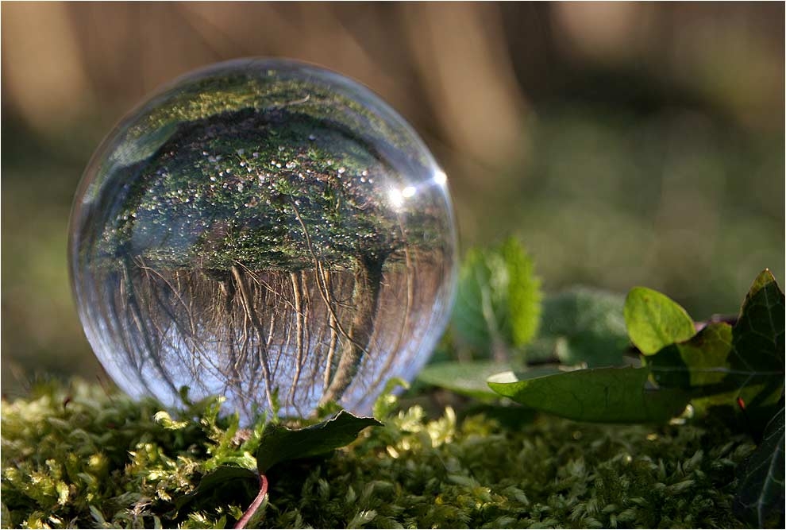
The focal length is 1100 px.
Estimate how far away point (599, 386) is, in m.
0.225
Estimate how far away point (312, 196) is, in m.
0.223
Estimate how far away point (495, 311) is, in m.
0.293
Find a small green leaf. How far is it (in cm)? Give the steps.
Position in the image: (593, 394)
Endpoints: (488, 384), (687, 402)
Size in the image = √((687 − 488)² + (402 − 384)²) = 200 px
Physical size ≈ 4.1 cm
Depth = focal length × physical size ÷ size in the image = 1100 × 4.1 ÷ 200 = 22.6 cm
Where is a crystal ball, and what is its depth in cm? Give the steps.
Position in the image: (263, 243)
Endpoints: (69, 243), (453, 243)
Size in the image = 453 − 69 = 384 px
Physical size ≈ 8.0 cm
Depth = focal length × physical size ÷ size in the image = 1100 × 8.0 ÷ 384 = 22.9 cm
